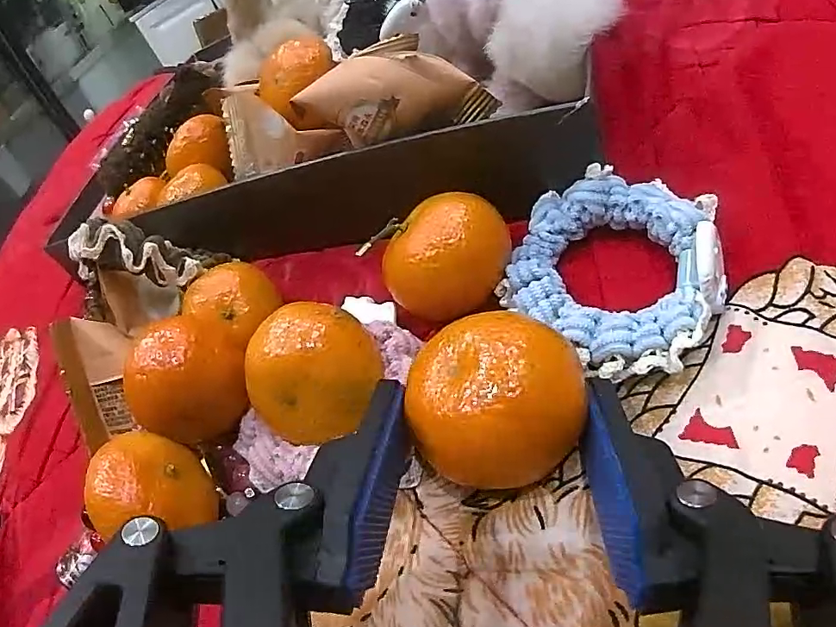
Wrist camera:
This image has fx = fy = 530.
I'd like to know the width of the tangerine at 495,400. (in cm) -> Just about 3.8 cm.
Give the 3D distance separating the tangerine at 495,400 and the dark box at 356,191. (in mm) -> Best guess: 99 mm.
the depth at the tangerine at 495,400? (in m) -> Approximately 0.100 m.
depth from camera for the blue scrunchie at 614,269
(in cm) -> Approximately 14.8 cm.
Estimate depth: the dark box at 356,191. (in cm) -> Its depth is about 17.3 cm.
